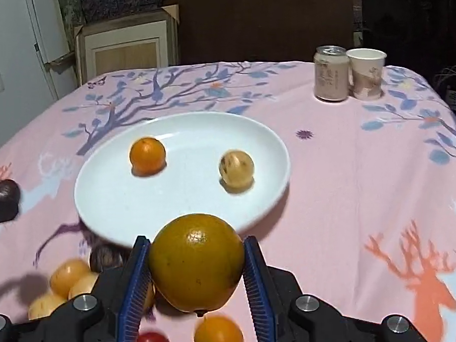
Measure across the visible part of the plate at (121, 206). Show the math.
Real span ≈ 25.3 cm
Edges: (74, 189), (290, 163)
Apparent span = √((290 − 74)² + (189 − 163)²) = 218 px
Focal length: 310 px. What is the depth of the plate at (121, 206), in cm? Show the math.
Distance = focal length × real span ÷ apparent span = 310 × 25.3 ÷ 218 = 36.0 cm
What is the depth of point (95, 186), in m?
0.377
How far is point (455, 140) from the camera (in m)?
0.339
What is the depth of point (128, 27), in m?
1.465
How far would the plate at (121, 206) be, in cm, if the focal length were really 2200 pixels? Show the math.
Distance = focal length × real span ÷ apparent span = 2200 × 25.3 ÷ 218 = 255.3 cm
